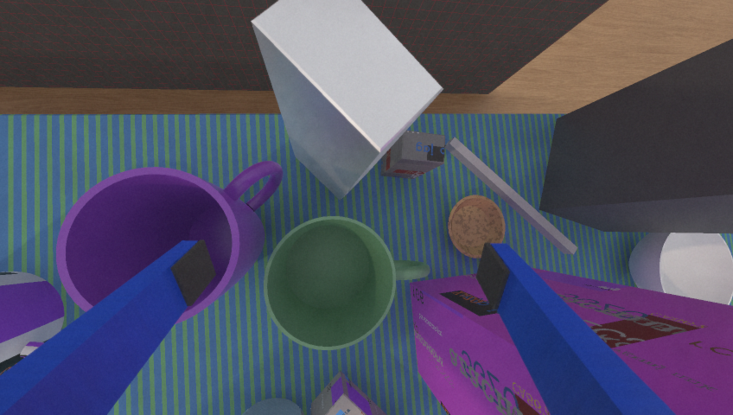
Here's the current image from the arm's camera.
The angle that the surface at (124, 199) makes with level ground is 89°.
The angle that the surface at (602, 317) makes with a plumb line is 0°.
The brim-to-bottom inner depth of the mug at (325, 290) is 7.3 cm.
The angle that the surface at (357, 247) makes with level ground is 1°.
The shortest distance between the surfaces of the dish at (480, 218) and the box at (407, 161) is 4.9 cm.
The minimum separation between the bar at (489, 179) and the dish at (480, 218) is 1.8 cm.
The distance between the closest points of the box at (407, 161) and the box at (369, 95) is 1.7 cm.
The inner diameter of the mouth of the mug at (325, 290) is 8.8 cm.
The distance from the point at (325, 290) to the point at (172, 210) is 14.4 cm.
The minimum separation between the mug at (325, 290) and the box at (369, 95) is 2.0 cm.
